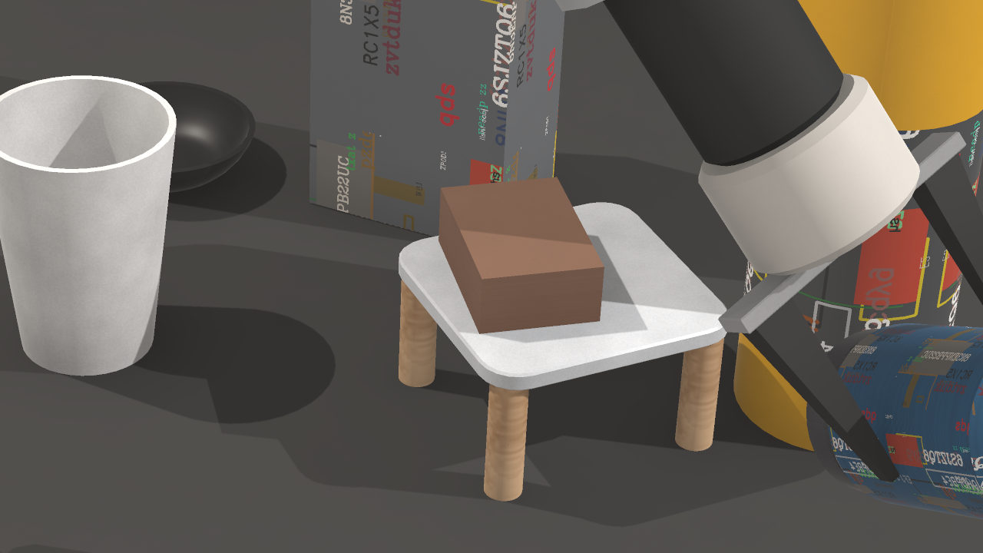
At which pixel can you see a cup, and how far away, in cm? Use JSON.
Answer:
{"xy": [84, 217], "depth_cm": 104.6}

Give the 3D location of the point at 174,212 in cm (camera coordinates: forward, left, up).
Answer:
(121.2, 14.8, 3.0)

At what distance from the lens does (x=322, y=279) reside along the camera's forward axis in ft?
3.839

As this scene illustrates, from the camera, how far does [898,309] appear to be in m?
1.038

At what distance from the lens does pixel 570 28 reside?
4.546 feet

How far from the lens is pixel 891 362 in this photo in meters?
0.873

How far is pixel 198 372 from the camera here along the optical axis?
3.624 ft

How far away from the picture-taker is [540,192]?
1.070 meters

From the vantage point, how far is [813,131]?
32.21 inches

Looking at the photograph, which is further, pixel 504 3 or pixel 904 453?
pixel 504 3

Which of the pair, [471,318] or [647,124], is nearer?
[471,318]

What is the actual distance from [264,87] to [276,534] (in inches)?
14.21

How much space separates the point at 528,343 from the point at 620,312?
0.045 meters

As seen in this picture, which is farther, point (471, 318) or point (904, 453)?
point (471, 318)

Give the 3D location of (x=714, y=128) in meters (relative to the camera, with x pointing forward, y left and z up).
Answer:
(0.825, -0.071, 0.047)

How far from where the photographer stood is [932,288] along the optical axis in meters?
1.041

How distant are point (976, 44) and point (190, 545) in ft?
1.172

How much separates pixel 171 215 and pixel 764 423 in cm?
30.4
